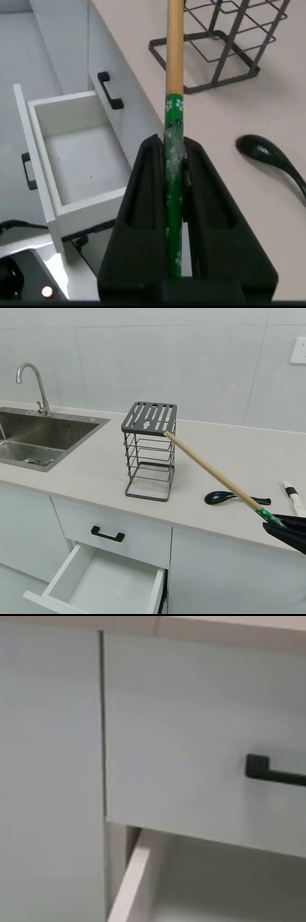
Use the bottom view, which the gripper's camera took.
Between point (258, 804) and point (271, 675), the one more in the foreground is point (271, 675).
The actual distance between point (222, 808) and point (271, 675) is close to fourteen centimetres.
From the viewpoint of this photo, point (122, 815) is fifty-nine centimetres away.
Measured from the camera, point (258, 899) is seventy-three centimetres away.
